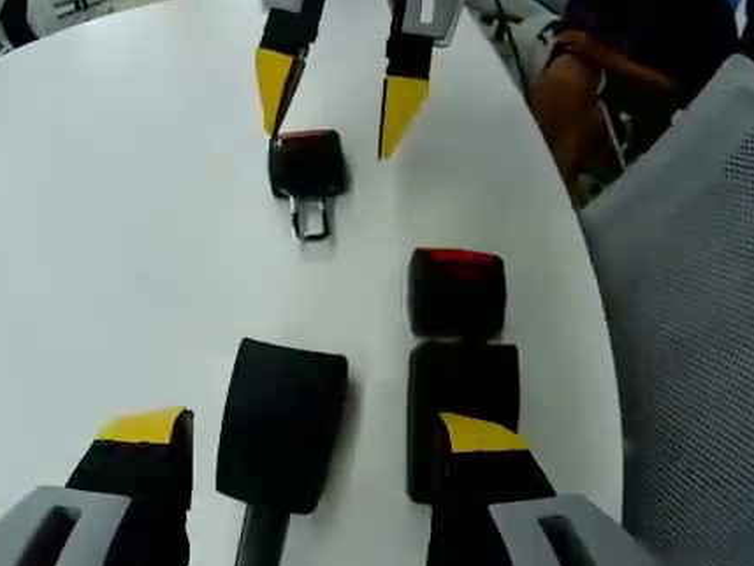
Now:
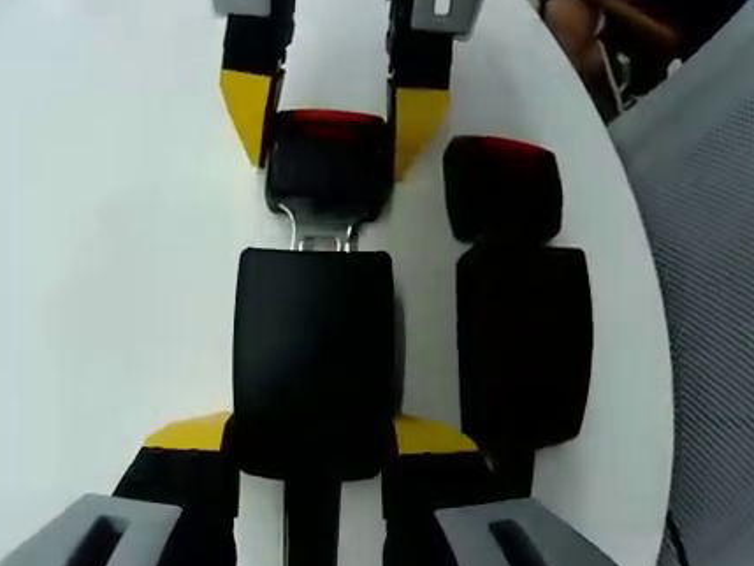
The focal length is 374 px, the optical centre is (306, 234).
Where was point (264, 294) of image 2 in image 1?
[251, 373]
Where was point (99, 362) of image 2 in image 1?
[126, 411]
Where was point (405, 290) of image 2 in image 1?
[366, 371]
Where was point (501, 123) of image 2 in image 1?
[469, 223]
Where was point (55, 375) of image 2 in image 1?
[89, 417]
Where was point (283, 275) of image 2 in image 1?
[266, 360]
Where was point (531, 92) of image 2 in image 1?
[504, 188]
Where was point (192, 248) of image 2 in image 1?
[203, 330]
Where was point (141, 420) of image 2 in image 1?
hidden
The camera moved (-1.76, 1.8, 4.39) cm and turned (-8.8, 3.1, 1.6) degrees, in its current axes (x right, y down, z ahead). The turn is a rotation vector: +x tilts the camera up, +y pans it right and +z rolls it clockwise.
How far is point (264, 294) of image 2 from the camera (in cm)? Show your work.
Same point in image 1: (251, 373)
Lens distortion: too large to triangulate
Estimated depth: about 11.5 cm
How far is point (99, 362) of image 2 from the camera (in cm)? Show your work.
Same point in image 1: (126, 411)
Lens distortion: too large to triangulate
Estimated depth: about 13.4 cm
